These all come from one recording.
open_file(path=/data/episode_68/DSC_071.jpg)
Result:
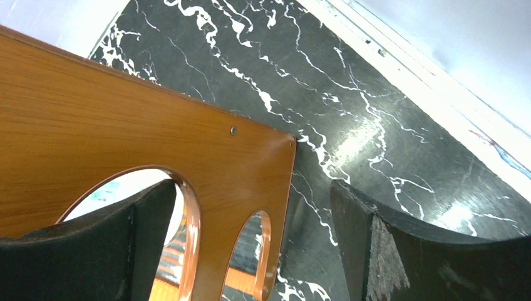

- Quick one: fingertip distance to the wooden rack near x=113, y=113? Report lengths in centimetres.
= 7.5
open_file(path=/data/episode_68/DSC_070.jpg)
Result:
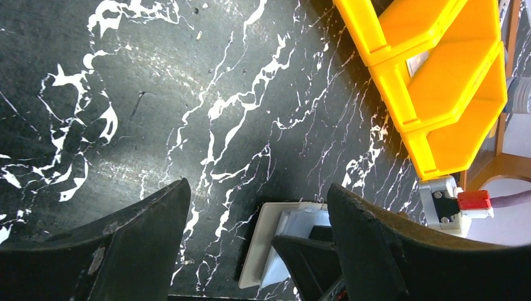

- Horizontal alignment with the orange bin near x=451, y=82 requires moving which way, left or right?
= right
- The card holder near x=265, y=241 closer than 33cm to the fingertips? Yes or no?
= Yes
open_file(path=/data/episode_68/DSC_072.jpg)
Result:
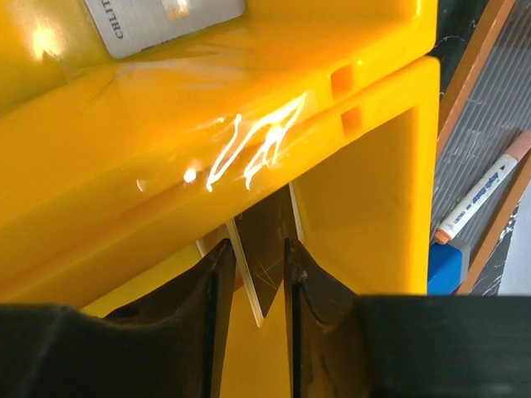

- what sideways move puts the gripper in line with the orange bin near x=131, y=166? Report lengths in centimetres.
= left by 2.0
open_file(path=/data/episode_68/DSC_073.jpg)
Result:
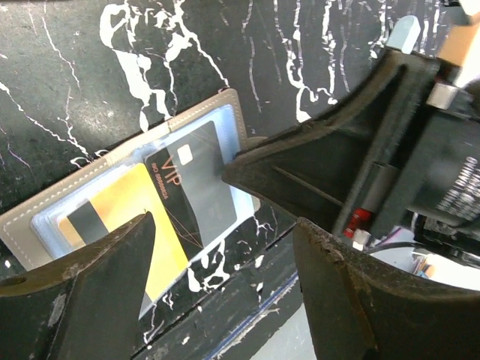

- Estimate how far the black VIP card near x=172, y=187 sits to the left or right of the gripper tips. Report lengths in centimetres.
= left by 3.0
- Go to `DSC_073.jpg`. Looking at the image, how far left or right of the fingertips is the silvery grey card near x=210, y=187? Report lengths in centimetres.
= left by 0.8
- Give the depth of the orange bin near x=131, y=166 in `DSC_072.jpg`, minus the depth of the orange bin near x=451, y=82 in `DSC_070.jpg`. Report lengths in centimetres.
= -29.3
